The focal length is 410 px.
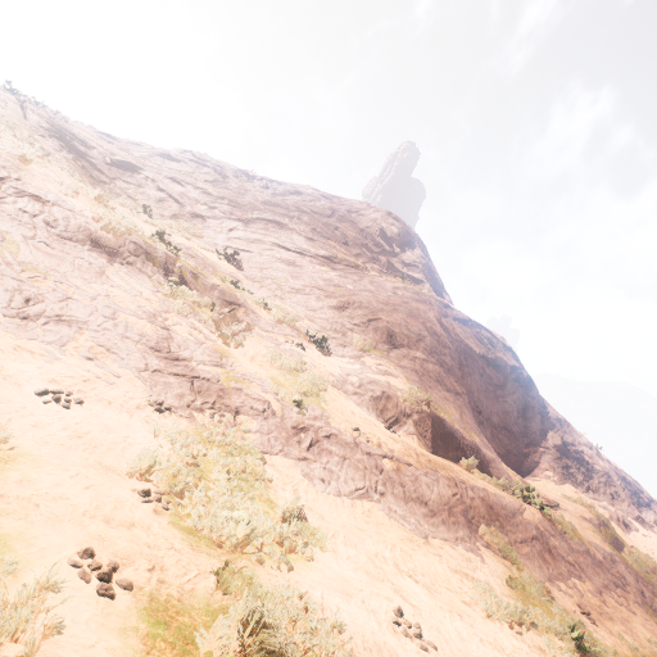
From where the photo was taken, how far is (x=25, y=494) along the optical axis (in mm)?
3813

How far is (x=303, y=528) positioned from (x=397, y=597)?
1572 millimetres

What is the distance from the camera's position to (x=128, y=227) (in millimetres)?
12003

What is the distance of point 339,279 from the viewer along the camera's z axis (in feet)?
70.1

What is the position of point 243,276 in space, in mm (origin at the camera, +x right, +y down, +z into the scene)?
(-3623, -2212, 17120)

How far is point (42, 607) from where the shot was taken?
279 cm

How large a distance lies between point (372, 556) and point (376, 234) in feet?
107

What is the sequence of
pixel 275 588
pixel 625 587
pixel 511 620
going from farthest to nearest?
pixel 625 587 > pixel 511 620 > pixel 275 588

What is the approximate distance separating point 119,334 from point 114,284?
2024mm

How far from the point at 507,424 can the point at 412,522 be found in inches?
627

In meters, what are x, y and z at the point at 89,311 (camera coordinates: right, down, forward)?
(-5.03, -0.37, 8.43)

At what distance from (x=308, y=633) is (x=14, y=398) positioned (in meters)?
4.72

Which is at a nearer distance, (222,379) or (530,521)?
(222,379)

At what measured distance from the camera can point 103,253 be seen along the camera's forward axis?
10.6m

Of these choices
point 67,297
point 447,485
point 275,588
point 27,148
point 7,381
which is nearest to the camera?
point 275,588

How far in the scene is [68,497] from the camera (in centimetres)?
413

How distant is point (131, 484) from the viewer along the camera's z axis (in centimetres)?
503

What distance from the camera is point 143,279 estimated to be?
11.0 metres

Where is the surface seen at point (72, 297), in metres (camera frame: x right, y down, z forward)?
(-5.43, -0.67, 8.48)

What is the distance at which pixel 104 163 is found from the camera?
21.3 m

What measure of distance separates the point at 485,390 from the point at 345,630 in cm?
1966

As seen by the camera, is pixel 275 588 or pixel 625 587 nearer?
pixel 275 588

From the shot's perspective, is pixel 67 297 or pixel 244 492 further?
pixel 67 297
